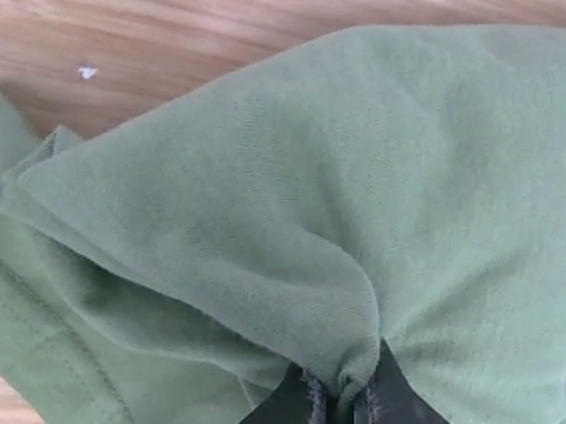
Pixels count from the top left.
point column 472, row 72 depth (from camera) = 162 millimetres
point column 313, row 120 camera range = 152 millimetres
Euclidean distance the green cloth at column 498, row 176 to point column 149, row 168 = 83 millimetres
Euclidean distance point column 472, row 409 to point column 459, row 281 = 36 millimetres
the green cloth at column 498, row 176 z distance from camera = 164 millimetres
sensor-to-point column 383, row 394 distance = 102 millimetres
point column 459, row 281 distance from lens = 166 millimetres
